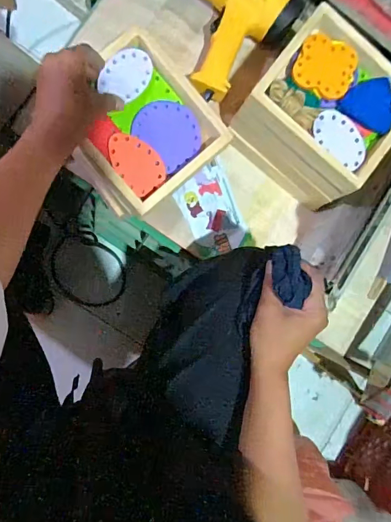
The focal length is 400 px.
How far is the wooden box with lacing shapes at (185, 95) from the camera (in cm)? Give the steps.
Endpoints: (103, 49), (203, 166)
Physical span ≈ 19.7 cm
Span in pixels = √((203 - 103)² + (166 - 49)²) = 154 px
Depth = focal length · physical span / span in pixels = 400 · 19.7 / 154 = 51.2 cm
